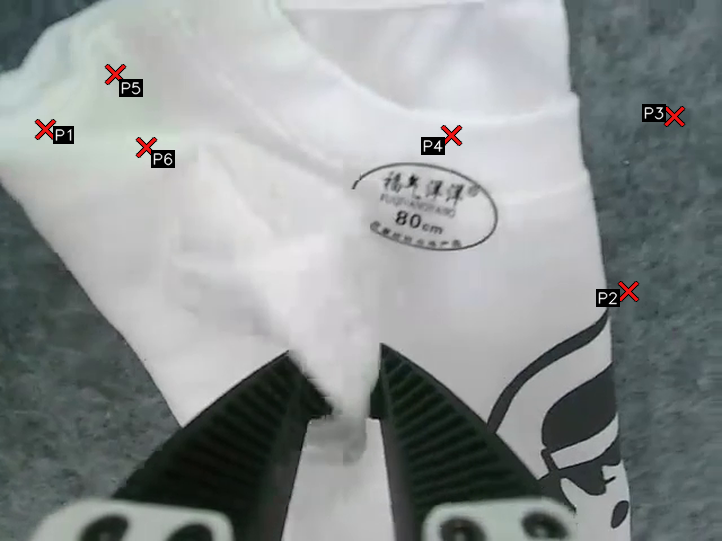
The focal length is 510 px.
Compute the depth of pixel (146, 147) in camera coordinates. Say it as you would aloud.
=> One hundred nineteen millimetres.
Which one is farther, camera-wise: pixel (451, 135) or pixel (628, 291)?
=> Pixel (628, 291).
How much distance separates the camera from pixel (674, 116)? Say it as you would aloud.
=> One hundred twenty-eight millimetres.
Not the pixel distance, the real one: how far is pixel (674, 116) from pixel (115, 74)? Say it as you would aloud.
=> One hundred thirty-four millimetres.
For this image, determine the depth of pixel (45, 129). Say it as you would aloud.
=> One hundred sixteen millimetres.
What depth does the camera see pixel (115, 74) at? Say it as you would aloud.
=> One hundred fourteen millimetres.
